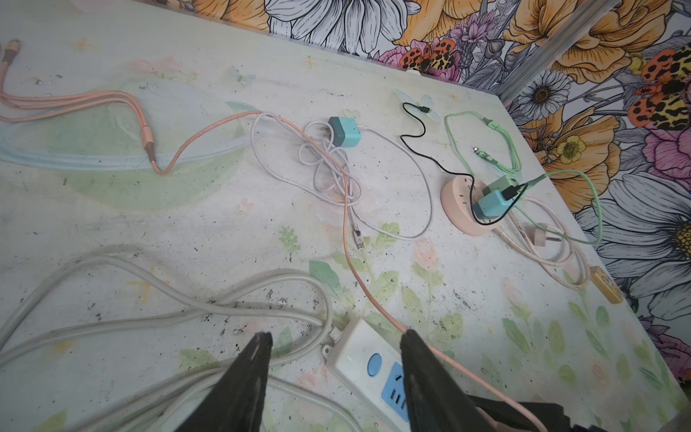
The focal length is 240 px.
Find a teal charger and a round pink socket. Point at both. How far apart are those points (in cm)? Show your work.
Teal charger: pixel (346, 131), depth: about 37.8 cm
Round pink socket: pixel (463, 209), depth: about 38.6 cm
Gap in the image plane: about 21.9 cm
Depth gap = 38.6 - 37.8 = 0.8 cm
Total distance = sqrt(gap in the image plane^2 + depth gap^2) = sqrt(21.9^2 + 0.8^2) = 21.9 cm
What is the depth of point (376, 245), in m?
0.336
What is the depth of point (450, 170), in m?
0.472
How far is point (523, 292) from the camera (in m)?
0.390
